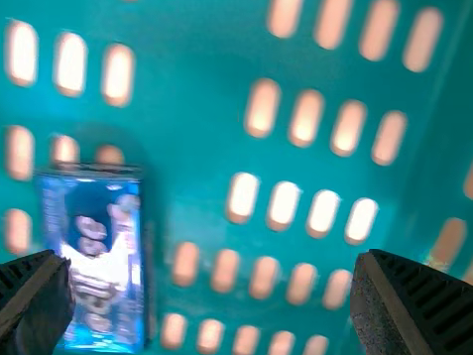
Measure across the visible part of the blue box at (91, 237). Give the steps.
True span ≈ 8.0 cm
Edges: (89, 164), (95, 350)
Span in the image = √((95 - 89)² + (350 - 164)²) = 186 px
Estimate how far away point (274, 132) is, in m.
0.15
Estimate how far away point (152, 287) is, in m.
0.18
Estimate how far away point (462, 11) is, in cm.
14.1
